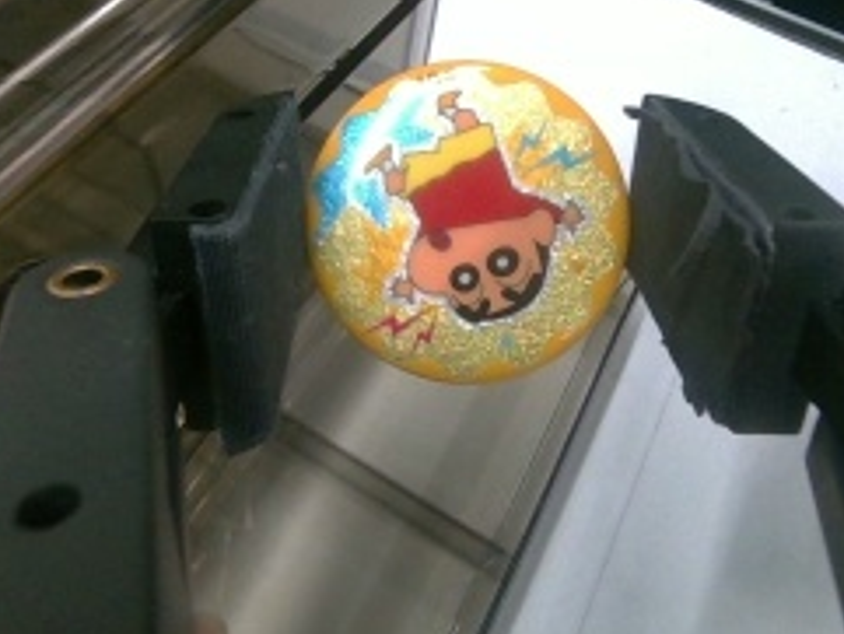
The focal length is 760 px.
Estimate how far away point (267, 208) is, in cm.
8.6
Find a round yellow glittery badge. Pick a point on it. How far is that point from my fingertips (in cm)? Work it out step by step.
Where the fingertips would meet: pixel (450, 195), depth ~ 10.8 cm
Round yellow glittery badge: pixel (464, 194), depth ~ 9.2 cm
Ahead = object depth - fingertip depth = 9.2 - 10.8 = -1.6 cm
Right of the fingertips ~ 0.1 cm
Down from the fingertips ~ 0.1 cm
Total distance = sqrt(ahead**2 + right**2 + down**2) = sqrt((-1.6)**2 + 0.1**2 + 0.1**2) = 1.6 cm
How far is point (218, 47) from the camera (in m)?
0.099
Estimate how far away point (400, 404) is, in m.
0.175
